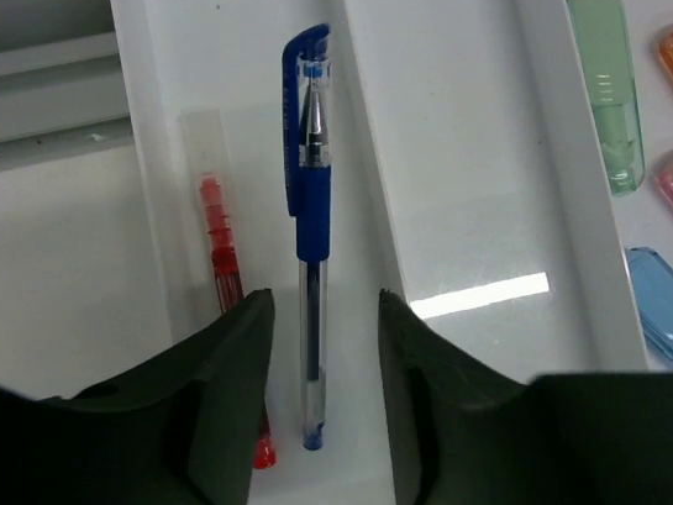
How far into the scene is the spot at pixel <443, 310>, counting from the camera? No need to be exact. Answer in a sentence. The estimated depth of the spot at pixel <443, 310> from the camera is 20 centimeters.
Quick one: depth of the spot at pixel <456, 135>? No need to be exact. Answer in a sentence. Seen from the camera, the spot at pixel <456, 135> lies at a depth of 20 centimeters.
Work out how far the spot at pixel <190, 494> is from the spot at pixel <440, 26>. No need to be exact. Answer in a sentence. The distance separating the spot at pixel <190, 494> and the spot at pixel <440, 26> is roughly 19 centimeters.
